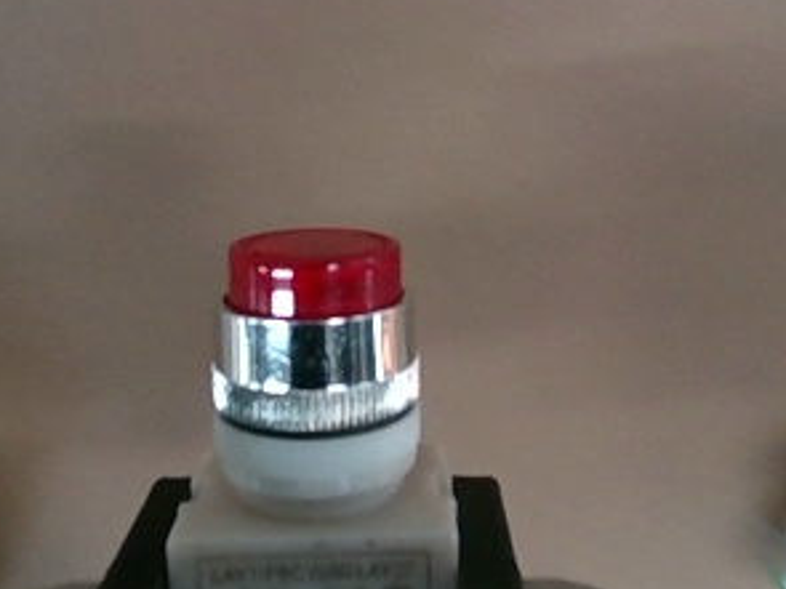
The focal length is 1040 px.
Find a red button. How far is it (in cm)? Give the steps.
Position in the image: (321, 273)
Edge pixels: (230, 274), (400, 274)
Apparent size = 400 - 230 = 170 px
Real size ≈ 2.3 cm
Depth = focal length * real size / apparent size = 1040 * 2.3 / 170 = 14.1 cm
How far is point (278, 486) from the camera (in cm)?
13.6
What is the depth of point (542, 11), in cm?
20.4
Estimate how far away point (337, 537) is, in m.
0.133
